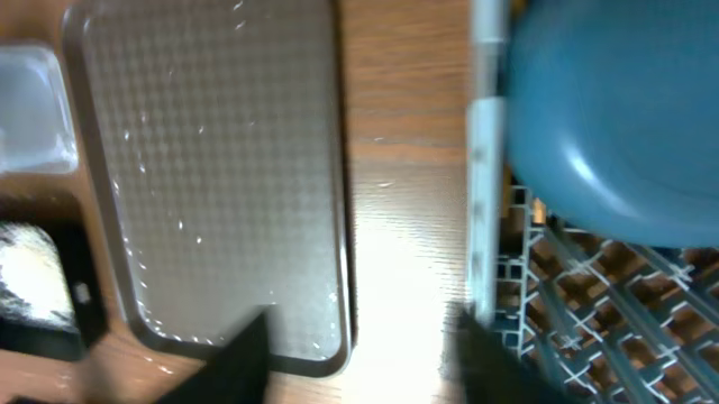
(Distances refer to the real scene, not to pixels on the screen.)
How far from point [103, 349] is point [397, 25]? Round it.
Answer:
22 inches
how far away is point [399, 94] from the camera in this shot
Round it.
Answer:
12 inches
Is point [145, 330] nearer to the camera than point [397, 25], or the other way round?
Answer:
point [397, 25]
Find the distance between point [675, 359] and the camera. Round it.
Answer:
12 inches
